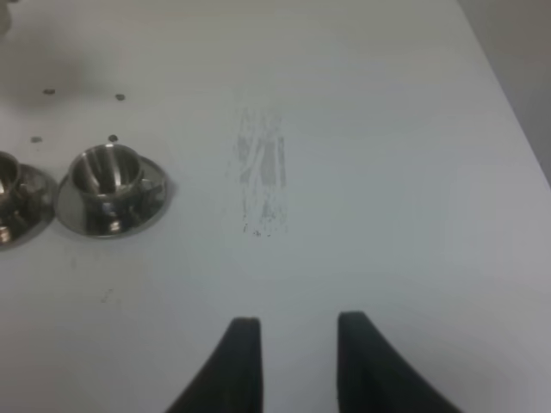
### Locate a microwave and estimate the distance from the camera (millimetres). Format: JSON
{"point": null, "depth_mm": null}

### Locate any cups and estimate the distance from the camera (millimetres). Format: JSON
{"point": [107, 172], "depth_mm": 439}

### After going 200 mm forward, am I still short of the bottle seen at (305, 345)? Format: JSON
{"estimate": null}

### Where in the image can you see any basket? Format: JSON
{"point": null}

